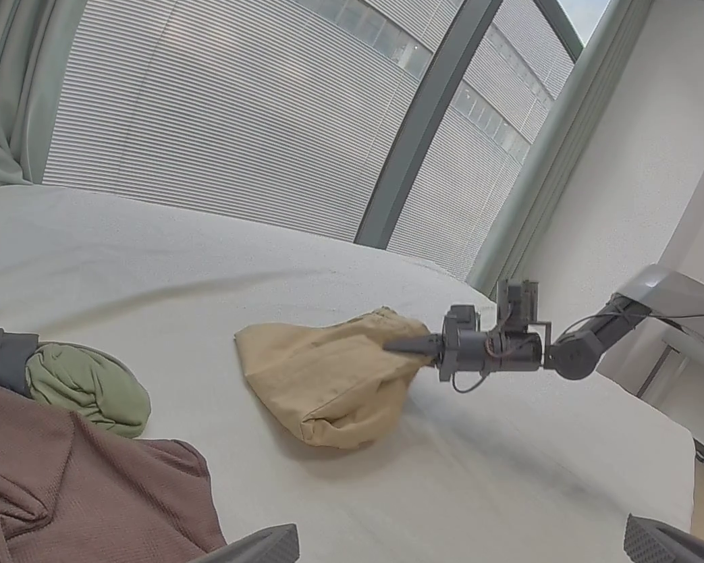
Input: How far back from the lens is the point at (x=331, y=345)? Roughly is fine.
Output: Around 45 cm
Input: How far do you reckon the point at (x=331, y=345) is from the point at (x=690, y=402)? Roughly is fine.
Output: Around 278 cm
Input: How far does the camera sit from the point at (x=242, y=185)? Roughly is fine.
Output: Around 135 cm
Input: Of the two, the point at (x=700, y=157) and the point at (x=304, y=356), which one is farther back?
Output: The point at (x=700, y=157)
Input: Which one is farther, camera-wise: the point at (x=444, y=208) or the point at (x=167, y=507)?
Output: The point at (x=444, y=208)
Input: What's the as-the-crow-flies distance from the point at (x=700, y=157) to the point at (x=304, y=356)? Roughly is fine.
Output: Around 233 cm
